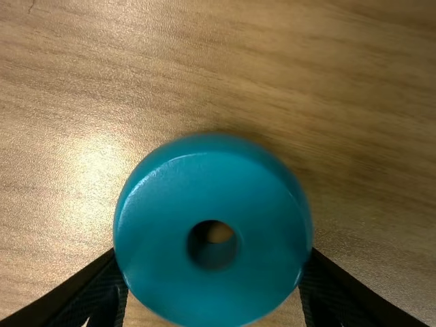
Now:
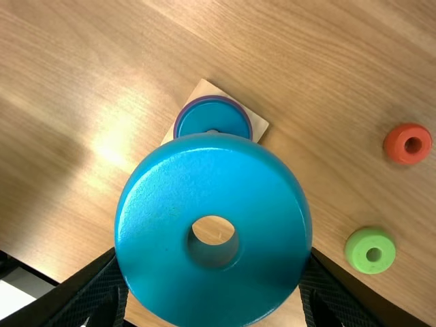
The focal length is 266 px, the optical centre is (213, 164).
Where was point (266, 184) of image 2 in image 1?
moved
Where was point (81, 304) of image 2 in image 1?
on the gripper
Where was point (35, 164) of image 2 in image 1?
out of view
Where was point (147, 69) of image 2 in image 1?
out of view
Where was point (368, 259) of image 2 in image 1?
out of view
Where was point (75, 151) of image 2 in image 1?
out of view
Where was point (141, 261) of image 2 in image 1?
moved
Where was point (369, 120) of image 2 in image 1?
out of view
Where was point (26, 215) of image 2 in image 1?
out of view
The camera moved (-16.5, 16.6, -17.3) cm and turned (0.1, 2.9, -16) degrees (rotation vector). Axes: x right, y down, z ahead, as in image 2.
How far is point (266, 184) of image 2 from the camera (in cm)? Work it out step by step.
Match in image 1: it moved, so can't triangulate
Estimated depth ≈ 7.3 cm
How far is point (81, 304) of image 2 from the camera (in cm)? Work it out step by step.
Match in image 1: it moves with the camera, so can't triangulate
Estimated depth ≈ 6.4 cm
